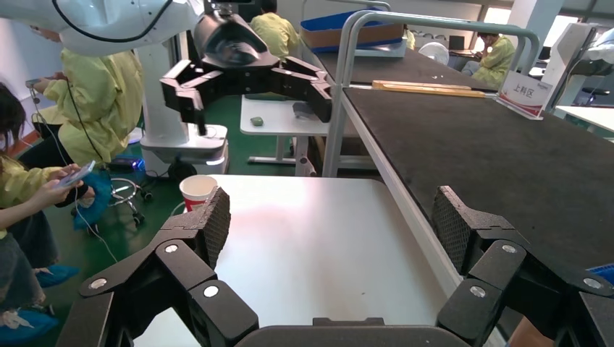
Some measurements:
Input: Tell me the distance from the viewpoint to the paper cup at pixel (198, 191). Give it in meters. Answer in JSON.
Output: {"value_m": 0.70}
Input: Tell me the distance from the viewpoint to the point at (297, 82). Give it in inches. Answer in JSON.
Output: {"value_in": 12}
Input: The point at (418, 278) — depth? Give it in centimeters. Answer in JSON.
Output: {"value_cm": 65}
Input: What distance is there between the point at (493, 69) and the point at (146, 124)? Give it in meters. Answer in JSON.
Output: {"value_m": 3.99}
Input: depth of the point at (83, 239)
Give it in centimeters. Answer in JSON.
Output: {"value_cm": 171}
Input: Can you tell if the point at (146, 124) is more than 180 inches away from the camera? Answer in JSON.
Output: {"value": false}
